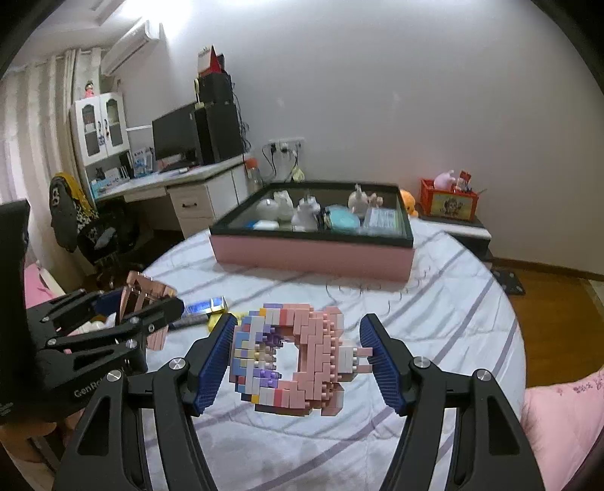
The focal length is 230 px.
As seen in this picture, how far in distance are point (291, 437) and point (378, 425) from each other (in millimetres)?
63

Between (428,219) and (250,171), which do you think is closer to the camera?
(428,219)

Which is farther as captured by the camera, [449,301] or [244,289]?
[244,289]

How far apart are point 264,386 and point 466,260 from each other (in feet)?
1.072

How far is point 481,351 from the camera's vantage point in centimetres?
15.6

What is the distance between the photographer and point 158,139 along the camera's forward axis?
1400 mm

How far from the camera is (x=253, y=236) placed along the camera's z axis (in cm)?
29.9

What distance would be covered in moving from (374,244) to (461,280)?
0.130 meters

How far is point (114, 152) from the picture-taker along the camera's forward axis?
157.0 cm

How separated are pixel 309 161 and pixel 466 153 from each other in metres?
0.994

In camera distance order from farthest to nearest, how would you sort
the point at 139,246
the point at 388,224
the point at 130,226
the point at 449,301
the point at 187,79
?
the point at 139,246 > the point at 130,226 > the point at 187,79 > the point at 388,224 > the point at 449,301

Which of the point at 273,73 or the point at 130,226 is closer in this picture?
the point at 273,73

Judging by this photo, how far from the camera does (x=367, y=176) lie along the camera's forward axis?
130.7cm

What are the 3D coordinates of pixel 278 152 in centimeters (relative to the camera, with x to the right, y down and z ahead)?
(-11.5, -67.8, 137.5)

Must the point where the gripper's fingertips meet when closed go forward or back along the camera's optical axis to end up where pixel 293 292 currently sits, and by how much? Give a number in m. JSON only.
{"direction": "forward", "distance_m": 0.141}

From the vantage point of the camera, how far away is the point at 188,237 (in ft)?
4.238

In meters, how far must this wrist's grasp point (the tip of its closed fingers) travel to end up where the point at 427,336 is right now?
0.141

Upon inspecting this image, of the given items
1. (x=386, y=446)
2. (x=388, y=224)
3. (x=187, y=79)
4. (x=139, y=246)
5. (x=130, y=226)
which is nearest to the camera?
(x=386, y=446)

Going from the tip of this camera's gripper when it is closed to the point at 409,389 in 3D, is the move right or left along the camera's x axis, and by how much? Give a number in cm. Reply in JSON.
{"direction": "right", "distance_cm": 3.7}

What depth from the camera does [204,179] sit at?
3.583 ft

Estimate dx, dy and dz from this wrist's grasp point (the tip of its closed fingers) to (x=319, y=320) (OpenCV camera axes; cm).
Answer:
(0.8, -1.2, -3.8)

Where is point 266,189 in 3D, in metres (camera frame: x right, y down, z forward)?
(-0.064, -0.148, 0.477)

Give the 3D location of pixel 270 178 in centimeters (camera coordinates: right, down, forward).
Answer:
(-17.6, -54.1, 148.9)

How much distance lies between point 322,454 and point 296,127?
4.861 ft

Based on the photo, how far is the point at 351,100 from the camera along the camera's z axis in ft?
3.532

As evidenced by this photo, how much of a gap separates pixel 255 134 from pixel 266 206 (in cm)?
122.3

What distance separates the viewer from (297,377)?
8.3 cm
